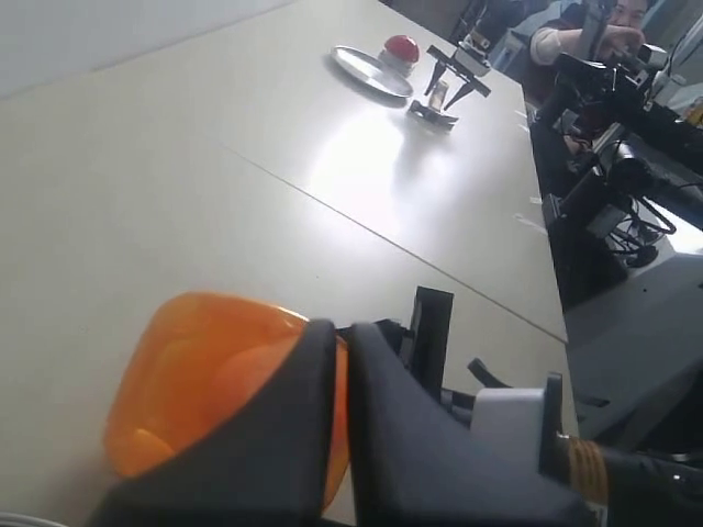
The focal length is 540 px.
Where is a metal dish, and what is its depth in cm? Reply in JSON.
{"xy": [357, 63], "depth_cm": 92.0}
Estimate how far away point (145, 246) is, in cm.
45.5
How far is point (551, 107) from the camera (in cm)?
121.7
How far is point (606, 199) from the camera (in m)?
0.855
